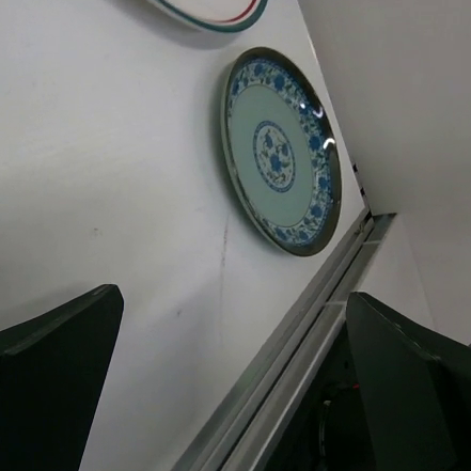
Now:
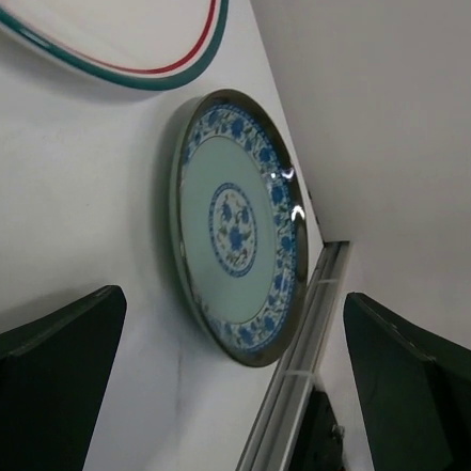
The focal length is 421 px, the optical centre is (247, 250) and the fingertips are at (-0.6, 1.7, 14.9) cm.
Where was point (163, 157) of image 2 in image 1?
[217, 90]
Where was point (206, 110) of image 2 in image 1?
[251, 60]
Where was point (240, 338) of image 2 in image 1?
[276, 233]
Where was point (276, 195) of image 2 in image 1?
[313, 144]
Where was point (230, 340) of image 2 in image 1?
[266, 227]
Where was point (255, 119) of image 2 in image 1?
[294, 76]
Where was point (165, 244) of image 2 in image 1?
[219, 148]
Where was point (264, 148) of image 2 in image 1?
[303, 104]
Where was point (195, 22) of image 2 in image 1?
out of view
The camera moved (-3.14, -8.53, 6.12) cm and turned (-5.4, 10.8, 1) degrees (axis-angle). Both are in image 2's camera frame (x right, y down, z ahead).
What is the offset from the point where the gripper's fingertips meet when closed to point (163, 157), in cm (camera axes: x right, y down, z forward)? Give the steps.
Match in image 1: (217, 90)
Lens distortion: small
Without the rotation = (217, 90) rotated by (5.4, -10.8, -1) degrees = (129, 38)
Shift in y = 38 − 157 = -119 px
Pixels from centre = 38 − 250 = -212 px
Depth = (focal length × move down − pixels from centre × move ahead) / shift = (421 × (-8.53) − (-212) × 6.12) / (-119) = (-3591.13 − (-1297.44)) / (-119) = -2293.69 / (-119) = 19.3 cm
Right of the camera = (x − centre x) × depth / focal length = (163 − 247) × 19.3 / 421 = -3.9 cm
Down from the camera = (y − centre y) × depth / focal length = (157 − 250) × 19.3 / 421 = -4.3 cm
From the fingertips = (right, down, depth) − fingertips = (-3.9, -4.3, 19.3) − (-0.6, 1.7, 14.9) = (-3.3, -6.0, 4.4) cm
If I closed now, would that point be between the fingertips? no
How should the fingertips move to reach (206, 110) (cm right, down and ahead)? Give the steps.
Match in image 1: (251, 60)
Lens distortion: small
Without the rotation = (251, 60) rotated by (5.4, -10.8, -1) degrees = (165, 7)
Shift in y = 7 − 110 = -103 px
Pixels from centre = 7 − 250 = -243 px
Depth = (focal length × move down − pixels from centre × move ahead) / shift = (421 × (-8.53) − (-243) × 6.12) / (-103) = (-3591.13 − (-1487.16)) / (-103) = -2103.97 / (-103) = 20.4 cm
Right of the camera = (x − centre x) × depth / focal length = (206 − 247) × 20.4 / 421 = -2.0 cm
Down from the camera = (y − centre y) × depth / focal length = (110 − 250) × 20.4 / 421 = -6.8 cm
From the fingertips = (right, down, depth) − fingertips = (-2.0, -6.8, 20.4) − (-0.6, 1.7, 14.9) = (-1.4, -8.5, 5.5) cm
If I closed now, would that point be between the fingertips? no
